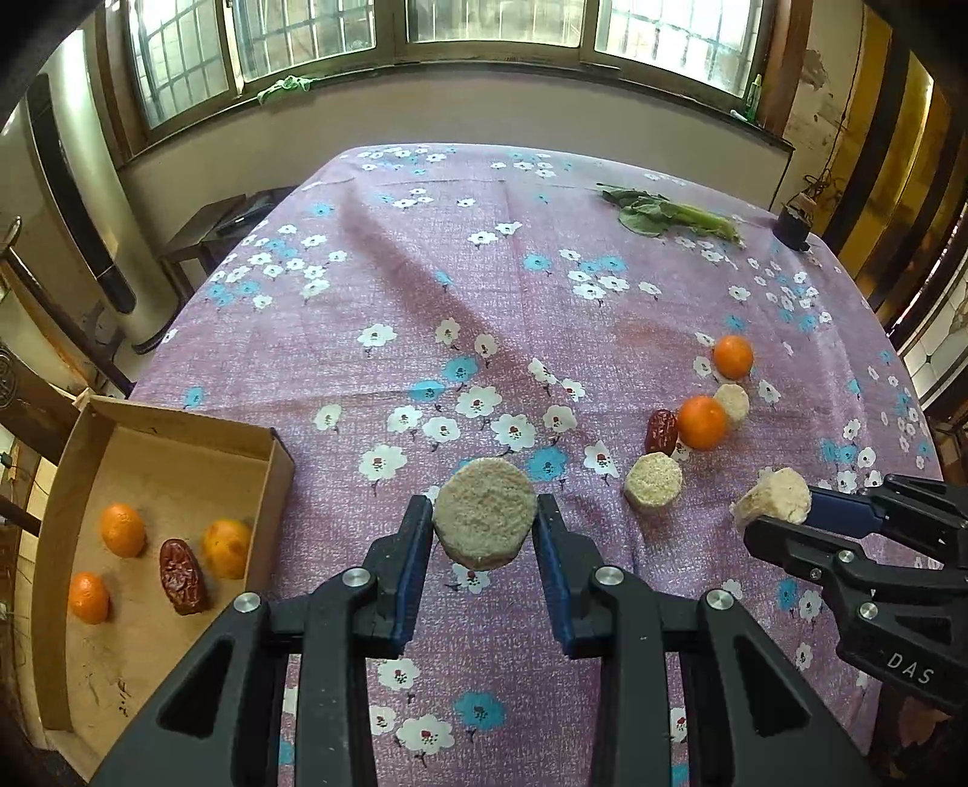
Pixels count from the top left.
Would you mind estimating how wide the beige chunk at (x=485, y=509) is?

2.8 centimetres

Please compare the red date at (x=663, y=430) and the beige chunk at (x=485, y=509) and say which is nearer to the camera.

The beige chunk

I'd like the distance from the camera to the mandarin at (x=703, y=422).

19.5 centimetres

